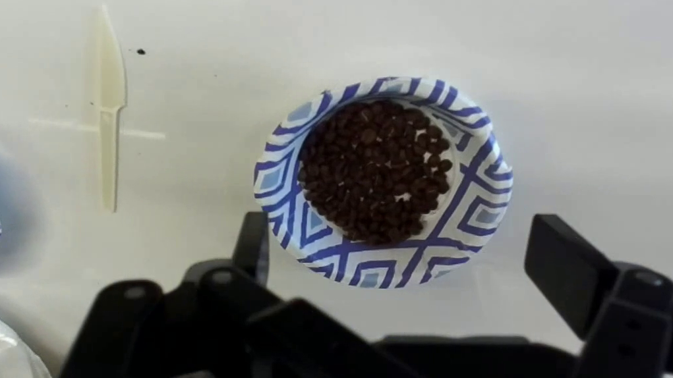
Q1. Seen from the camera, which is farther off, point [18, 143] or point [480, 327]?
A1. point [480, 327]

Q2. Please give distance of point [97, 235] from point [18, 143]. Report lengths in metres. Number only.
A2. 0.09

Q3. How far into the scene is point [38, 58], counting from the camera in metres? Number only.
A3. 0.29

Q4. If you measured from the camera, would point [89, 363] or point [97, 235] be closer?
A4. point [89, 363]

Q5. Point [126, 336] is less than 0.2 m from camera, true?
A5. Yes.

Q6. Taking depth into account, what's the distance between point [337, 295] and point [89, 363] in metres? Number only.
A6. 0.31

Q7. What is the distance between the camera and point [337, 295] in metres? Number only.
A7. 0.39

